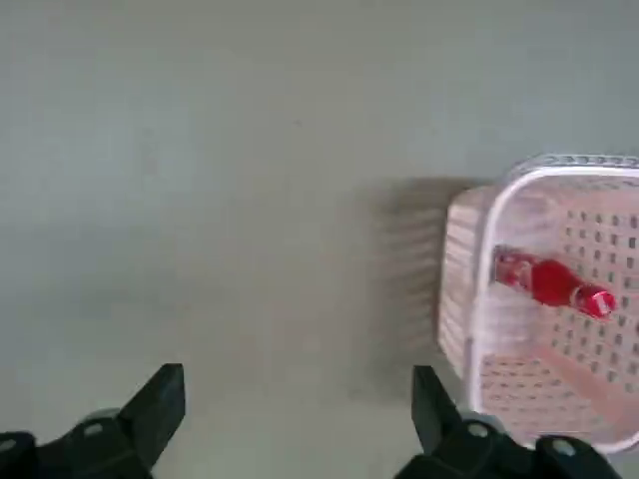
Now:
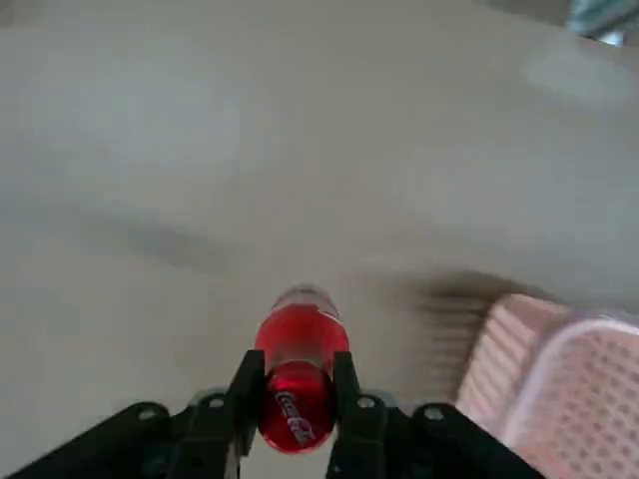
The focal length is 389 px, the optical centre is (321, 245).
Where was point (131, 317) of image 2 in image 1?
[65, 315]
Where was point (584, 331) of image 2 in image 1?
[518, 187]
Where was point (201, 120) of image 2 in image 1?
[79, 86]
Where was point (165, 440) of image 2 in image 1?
on the gripper
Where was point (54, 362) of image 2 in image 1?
out of view
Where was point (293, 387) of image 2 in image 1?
moved
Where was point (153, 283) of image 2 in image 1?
[78, 273]
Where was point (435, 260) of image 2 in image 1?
[367, 176]
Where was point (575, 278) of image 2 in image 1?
[524, 159]
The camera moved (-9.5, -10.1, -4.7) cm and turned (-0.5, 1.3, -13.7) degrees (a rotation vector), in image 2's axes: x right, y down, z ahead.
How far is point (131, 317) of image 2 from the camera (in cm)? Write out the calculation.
In image 1: (65, 315)
Lens distortion: small
Corrected for the turn = (65, 315) rotated by (0.5, -1.3, 13.7) degrees = (43, 248)
Parallax in x = 43 - 131 = -88 px
Pixels from centre = 43 - 321 = -278 px
Depth = (focal length · move right - pixels from centre · move ahead) / parallax = (389 · (-9.5) - (-278) · (-4.7)) / (-88) = (-3695.5 - 1306.6) / (-88) = -5002.1 / (-88) = 56.8 cm
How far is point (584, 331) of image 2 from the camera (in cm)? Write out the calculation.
In image 1: (518, 187)
Lens distortion: small
Corrected for the turn = (518, 187) rotated by (0.5, -1.3, 13.7) degrees = (516, 231)
Parallax in y = 231 - 331 = -100 px
Pixels from centre = 231 - 245 = -14 px
Depth = (focal length · move down - pixels from centre · move ahead) / parallax = (389 · (-10.1) - (-14) · (-4.7)) / (-100) = (-3928.9 - 65.8) / (-100) = -3994.7 / (-100) = 39.9 cm
